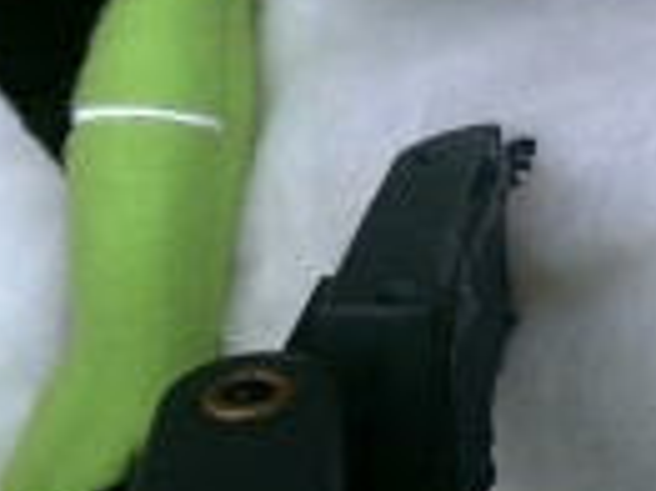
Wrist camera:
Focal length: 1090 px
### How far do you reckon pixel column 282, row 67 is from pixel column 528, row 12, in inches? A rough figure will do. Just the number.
1

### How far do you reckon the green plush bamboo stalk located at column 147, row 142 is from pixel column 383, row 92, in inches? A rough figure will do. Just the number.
1

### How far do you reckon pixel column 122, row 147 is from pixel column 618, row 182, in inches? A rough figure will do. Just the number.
2

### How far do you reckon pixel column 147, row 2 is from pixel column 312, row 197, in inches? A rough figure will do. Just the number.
1

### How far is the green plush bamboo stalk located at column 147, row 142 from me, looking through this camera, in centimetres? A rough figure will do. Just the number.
11

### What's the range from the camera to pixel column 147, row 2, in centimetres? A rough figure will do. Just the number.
12

